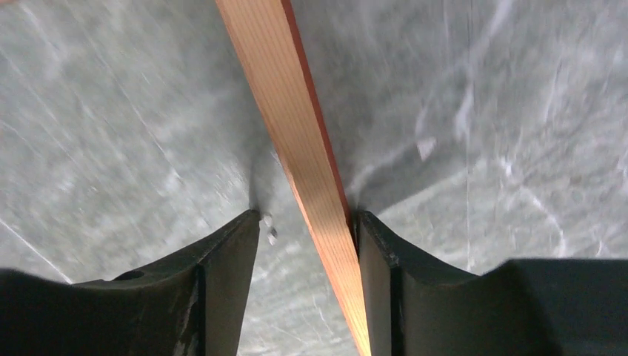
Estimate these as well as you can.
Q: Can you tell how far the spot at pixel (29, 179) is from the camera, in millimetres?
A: 140 millimetres
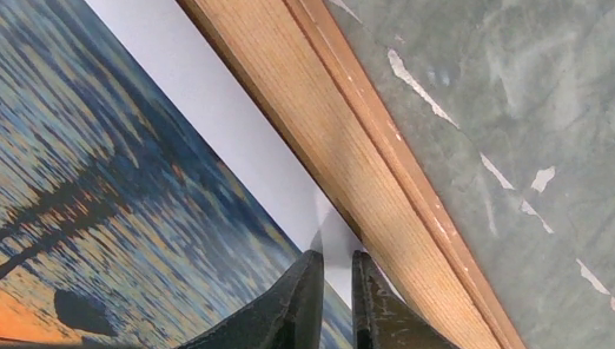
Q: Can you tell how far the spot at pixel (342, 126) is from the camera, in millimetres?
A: 133 millimetres
